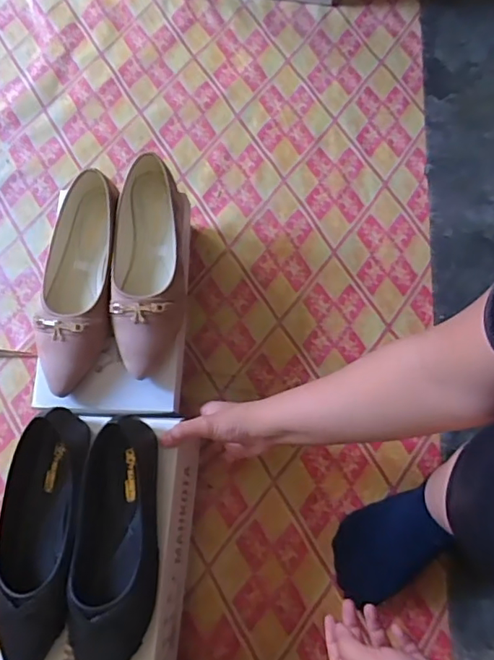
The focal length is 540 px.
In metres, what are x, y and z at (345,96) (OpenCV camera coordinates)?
(0.155, -0.367, 0.849)

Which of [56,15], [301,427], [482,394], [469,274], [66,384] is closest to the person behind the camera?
[482,394]

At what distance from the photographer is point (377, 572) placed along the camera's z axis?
1.974 ft

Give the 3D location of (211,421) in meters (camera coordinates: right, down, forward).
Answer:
(-0.038, 0.099, 0.589)

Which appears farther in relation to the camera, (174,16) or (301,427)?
(174,16)

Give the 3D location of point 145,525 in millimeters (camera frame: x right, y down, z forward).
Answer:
(-103, 198, 555)

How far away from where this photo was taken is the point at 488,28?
883mm

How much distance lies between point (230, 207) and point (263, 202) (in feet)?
0.16

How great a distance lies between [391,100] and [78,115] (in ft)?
1.61

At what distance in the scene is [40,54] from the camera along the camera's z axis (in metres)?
0.85

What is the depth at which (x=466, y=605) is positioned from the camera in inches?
25.25

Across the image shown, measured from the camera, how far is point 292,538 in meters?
0.68

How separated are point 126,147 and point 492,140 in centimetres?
55.0

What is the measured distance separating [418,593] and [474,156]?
0.60 m

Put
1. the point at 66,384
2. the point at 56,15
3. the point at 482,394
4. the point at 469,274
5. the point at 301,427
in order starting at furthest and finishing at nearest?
the point at 56,15 → the point at 469,274 → the point at 66,384 → the point at 301,427 → the point at 482,394

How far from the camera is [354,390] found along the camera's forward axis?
1.627ft

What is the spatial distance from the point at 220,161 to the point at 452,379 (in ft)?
1.72

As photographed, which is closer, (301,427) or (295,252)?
(301,427)

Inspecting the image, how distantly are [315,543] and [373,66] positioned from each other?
71.7 cm

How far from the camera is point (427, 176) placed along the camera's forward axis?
80.6cm

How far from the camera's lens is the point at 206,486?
2.254ft

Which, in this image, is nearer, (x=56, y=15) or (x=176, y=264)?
(x=176, y=264)

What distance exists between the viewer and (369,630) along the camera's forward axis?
0.50 meters
